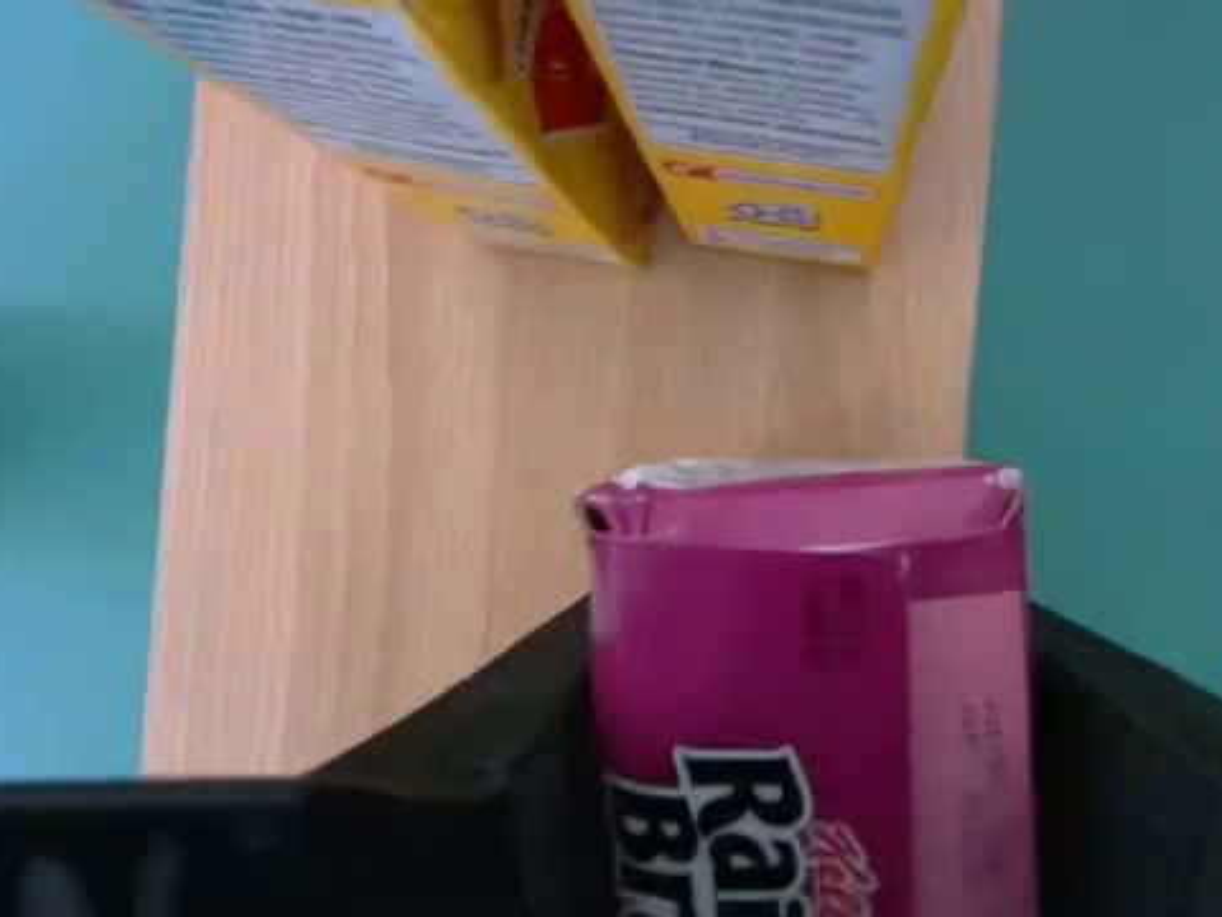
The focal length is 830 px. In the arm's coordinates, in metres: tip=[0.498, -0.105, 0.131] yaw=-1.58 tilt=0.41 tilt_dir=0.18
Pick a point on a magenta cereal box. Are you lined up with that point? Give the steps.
Magenta cereal box: pixel (795, 689)
Going straight down, the gripper lands at: (801, 610)
Error right in the image ≈ -0.001 m
Error up in the image ≈ -0.002 m
Image right, in the arm's axes = (cos(yaw), sin(yaw)) = (cos(-1.58), sin(-1.58)) = (-0.009, -1.000)
Image up, in the arm's axes = (-sin(yaw), cos(yaw)) = (1.000, -0.009)
Move = error right · image right + error up · image up = -0.001 · (-0.009, -1.000) + (-0.002) · (1.000, -0.009) = (-0.002, 0.001) m
Target = tip + move = (0.498, -0.105) + (-0.002, 0.001) = (0.496, -0.104) m
Length of the move = √((-0.002)² + 0.001²) = 0.002 m
Lined up (within 0.02 m)? 0.002 < 0.02, so yes
